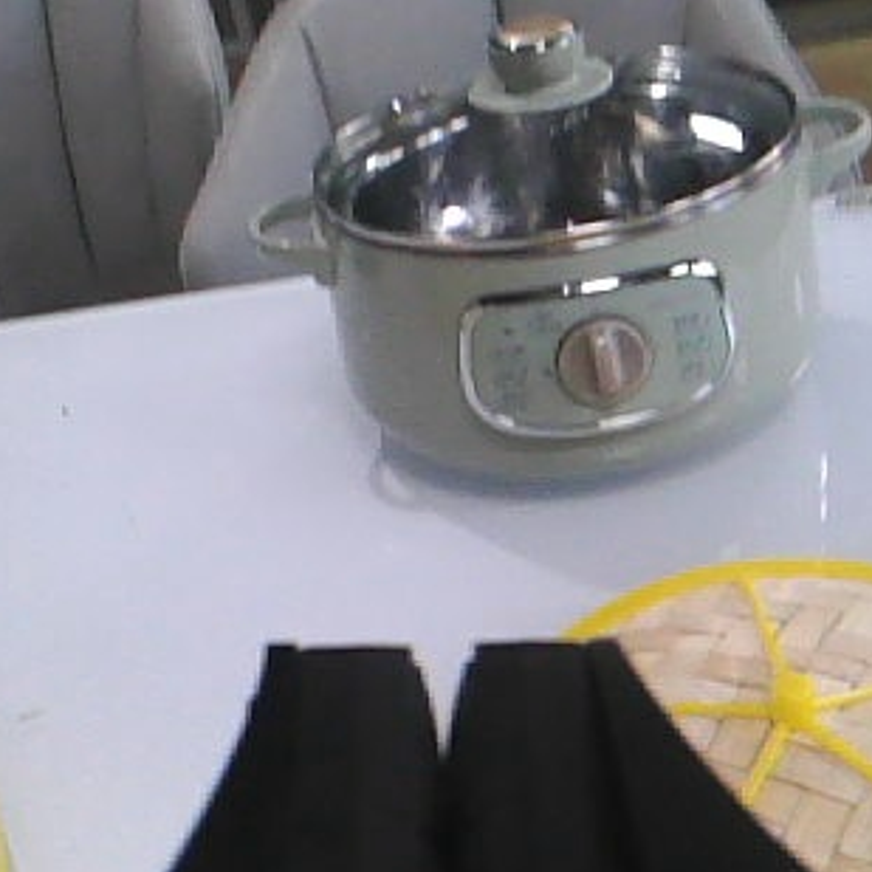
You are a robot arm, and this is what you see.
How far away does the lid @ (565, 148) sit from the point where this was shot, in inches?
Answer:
25.6 inches
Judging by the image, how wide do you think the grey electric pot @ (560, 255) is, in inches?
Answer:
9.7 inches
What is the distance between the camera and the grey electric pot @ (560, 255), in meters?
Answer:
0.584 meters
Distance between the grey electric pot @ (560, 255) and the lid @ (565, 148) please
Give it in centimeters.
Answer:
8.6 centimeters
